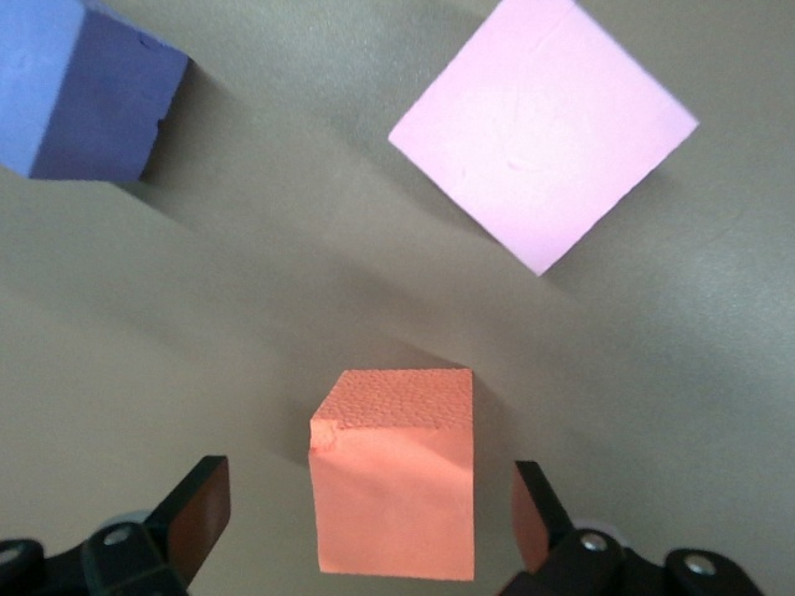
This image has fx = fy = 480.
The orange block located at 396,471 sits 16.9 cm from the camera.
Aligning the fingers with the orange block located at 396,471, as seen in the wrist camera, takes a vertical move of 0.3 cm up.
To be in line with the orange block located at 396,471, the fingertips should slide 0.9 cm right.
